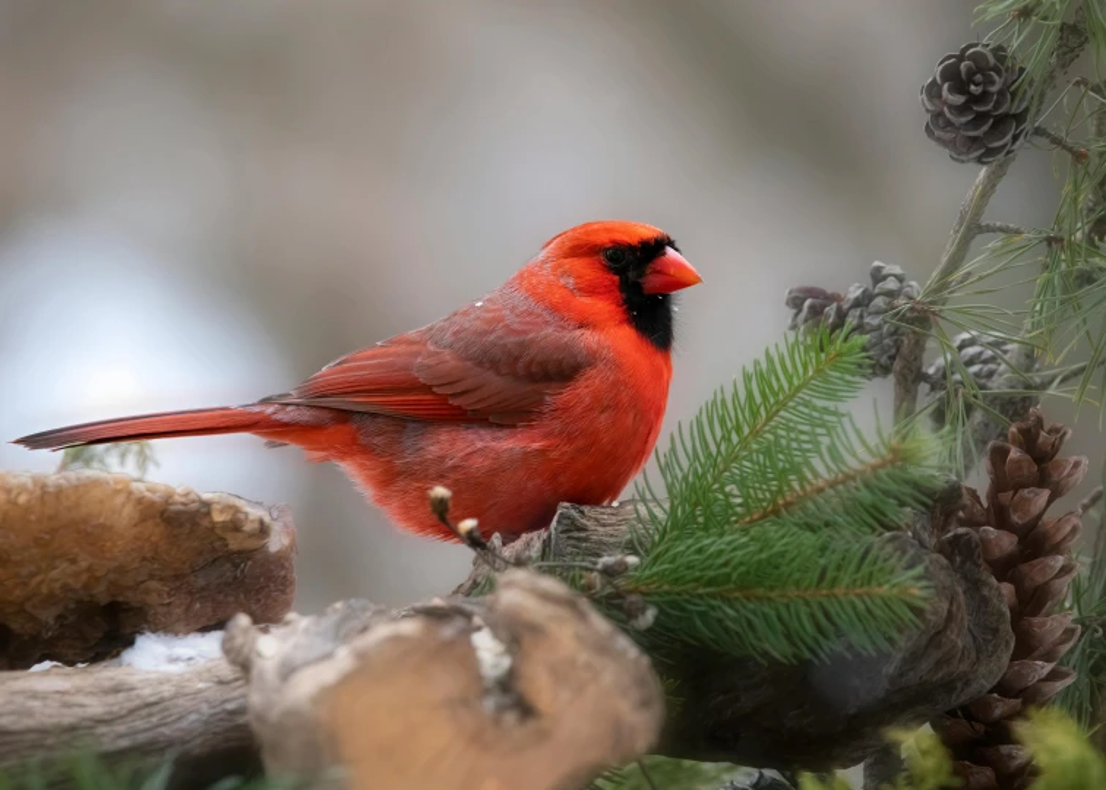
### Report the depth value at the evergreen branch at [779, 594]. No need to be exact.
46 cm

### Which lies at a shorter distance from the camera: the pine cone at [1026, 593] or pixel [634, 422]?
the pine cone at [1026, 593]

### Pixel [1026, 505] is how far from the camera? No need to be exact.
54 cm

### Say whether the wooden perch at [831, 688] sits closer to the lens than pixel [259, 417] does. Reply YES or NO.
YES

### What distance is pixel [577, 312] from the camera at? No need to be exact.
71 cm

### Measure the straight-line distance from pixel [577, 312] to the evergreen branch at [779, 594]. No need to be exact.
27 cm

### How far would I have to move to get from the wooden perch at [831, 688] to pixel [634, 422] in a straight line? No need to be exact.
19 cm

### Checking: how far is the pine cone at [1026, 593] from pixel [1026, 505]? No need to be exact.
3 cm

